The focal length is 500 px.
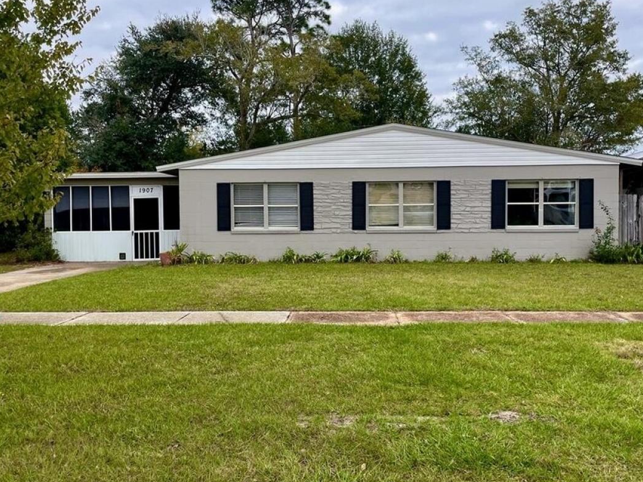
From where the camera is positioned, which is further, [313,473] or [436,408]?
[436,408]

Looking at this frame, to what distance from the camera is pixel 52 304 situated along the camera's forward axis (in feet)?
25.6

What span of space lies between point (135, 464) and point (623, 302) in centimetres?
724

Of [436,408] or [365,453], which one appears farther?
[436,408]

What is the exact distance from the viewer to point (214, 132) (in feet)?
94.8

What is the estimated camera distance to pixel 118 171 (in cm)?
2427

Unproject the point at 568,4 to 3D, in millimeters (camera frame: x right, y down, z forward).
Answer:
(13502, -12943, 27206)

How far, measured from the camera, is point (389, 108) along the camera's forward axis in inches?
1165

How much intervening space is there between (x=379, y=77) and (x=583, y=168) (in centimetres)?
1805

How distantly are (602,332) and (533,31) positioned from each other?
27501 mm

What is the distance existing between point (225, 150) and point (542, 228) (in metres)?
19.1

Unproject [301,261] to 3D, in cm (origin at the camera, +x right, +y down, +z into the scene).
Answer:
(-56, 57, 1427)

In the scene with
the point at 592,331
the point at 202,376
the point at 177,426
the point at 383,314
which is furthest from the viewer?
the point at 383,314

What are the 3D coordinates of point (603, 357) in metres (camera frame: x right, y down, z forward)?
(2.61, 1.08, 4.57)

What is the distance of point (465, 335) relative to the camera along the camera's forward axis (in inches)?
213

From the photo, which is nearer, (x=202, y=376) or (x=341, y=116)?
(x=202, y=376)

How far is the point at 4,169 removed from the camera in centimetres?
446

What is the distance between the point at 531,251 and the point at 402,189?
4062mm

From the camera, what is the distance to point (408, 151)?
14356mm

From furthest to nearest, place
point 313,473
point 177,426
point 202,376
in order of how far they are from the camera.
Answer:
point 202,376 > point 177,426 > point 313,473

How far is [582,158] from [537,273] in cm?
482

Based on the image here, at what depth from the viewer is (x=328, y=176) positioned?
14.5 m

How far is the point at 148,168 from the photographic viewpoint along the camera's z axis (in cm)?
2462
